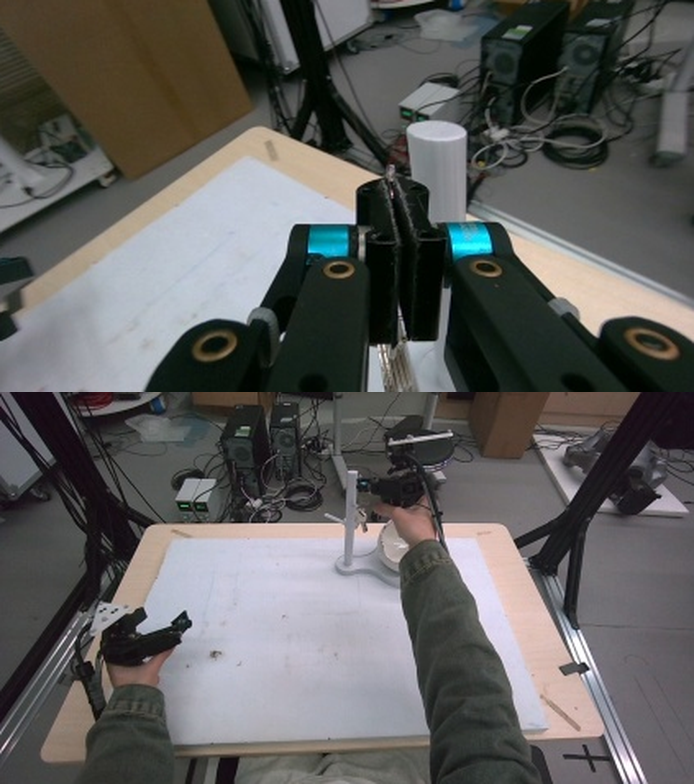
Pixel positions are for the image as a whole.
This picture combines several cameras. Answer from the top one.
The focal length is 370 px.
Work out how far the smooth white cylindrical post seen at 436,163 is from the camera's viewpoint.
12.6 centimetres
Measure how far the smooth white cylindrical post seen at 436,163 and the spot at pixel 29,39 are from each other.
186.3 centimetres
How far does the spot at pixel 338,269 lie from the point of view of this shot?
7.3 centimetres
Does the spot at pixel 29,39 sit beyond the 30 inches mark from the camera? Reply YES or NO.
YES
